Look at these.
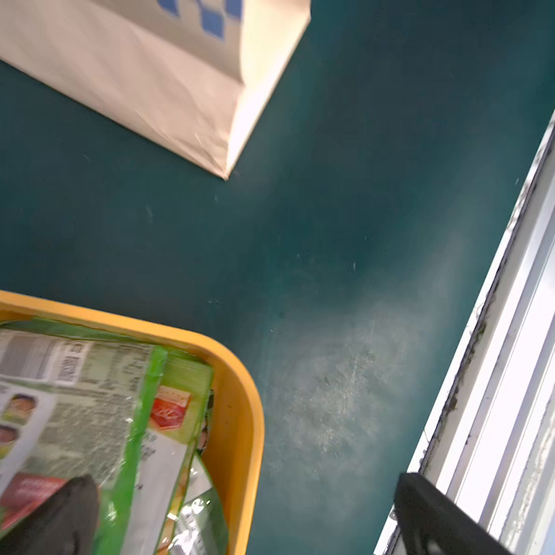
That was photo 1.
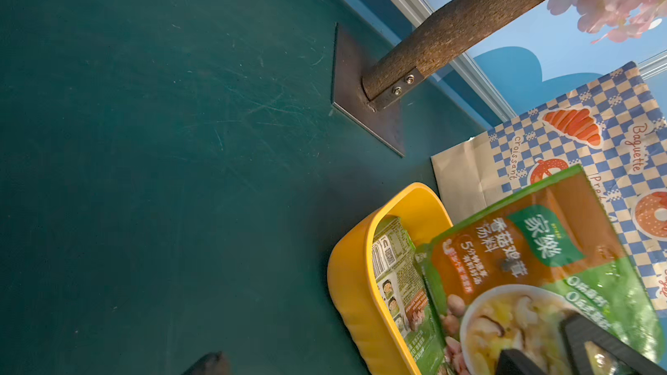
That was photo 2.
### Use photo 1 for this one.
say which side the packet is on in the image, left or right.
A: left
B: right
A

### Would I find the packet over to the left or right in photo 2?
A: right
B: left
A

